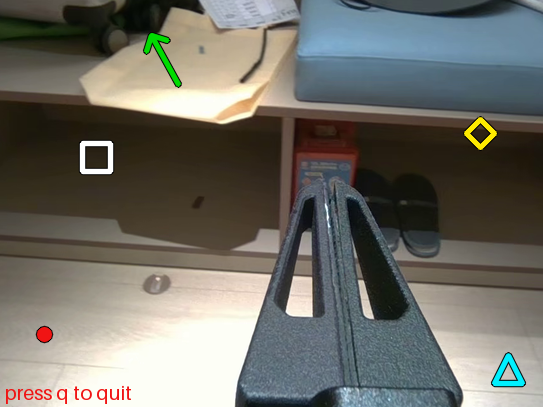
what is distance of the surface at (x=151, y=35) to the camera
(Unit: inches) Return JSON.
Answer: {"value_in": 35.7}
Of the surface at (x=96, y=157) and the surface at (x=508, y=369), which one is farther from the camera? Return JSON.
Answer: {"value": "surface at (x=96, y=157)"}
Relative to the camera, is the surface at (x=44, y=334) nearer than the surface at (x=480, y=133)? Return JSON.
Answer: {"value": true}
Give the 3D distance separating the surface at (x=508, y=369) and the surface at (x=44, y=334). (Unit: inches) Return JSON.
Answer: {"value_in": 36.4}
